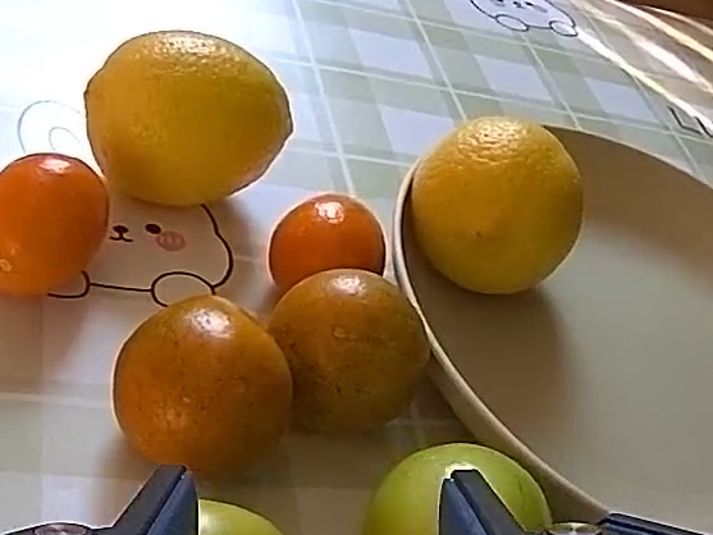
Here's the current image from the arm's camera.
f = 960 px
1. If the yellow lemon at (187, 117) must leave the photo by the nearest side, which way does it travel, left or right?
Left.
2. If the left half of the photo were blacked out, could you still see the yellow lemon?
No.
